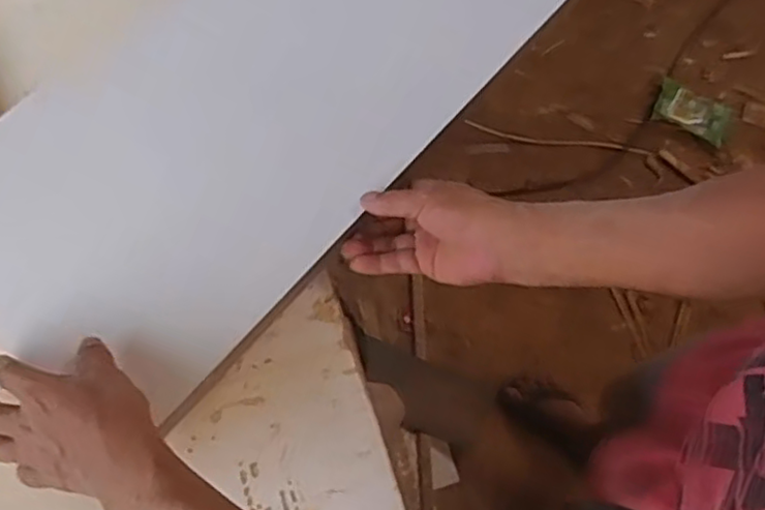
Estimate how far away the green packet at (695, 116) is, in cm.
149.9
